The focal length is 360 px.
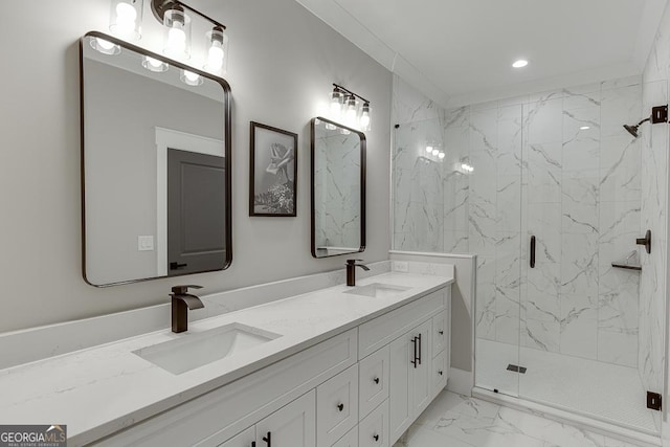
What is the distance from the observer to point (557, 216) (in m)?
2.96

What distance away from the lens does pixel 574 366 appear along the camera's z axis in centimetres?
287

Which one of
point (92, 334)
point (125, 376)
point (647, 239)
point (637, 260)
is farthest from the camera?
point (637, 260)

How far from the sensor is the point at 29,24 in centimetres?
105

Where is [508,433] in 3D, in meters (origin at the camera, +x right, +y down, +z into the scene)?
(1.03, 1.25, 2.12)

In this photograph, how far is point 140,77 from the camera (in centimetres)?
129

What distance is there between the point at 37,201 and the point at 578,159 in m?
3.43

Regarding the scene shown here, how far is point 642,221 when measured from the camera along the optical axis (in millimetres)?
2668

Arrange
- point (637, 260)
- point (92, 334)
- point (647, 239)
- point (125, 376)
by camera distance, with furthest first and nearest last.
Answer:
point (637, 260), point (647, 239), point (92, 334), point (125, 376)

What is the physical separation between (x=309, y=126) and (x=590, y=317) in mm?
2764

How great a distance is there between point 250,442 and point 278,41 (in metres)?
1.79

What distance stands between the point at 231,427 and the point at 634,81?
3668 mm

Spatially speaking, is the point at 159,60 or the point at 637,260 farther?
the point at 637,260

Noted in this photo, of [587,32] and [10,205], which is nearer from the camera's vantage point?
[10,205]

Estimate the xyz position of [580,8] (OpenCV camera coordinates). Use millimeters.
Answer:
(1490, -1302, 2162)

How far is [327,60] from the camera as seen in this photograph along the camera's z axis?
86.9 inches

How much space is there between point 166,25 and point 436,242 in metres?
2.65

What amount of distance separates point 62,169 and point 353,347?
122 centimetres

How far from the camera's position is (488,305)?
10.1 ft

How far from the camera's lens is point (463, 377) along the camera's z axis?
2590 millimetres

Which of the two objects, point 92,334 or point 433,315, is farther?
point 433,315

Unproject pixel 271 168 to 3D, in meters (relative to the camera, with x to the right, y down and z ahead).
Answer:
(-0.32, -0.28, 1.82)

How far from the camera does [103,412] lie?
758mm
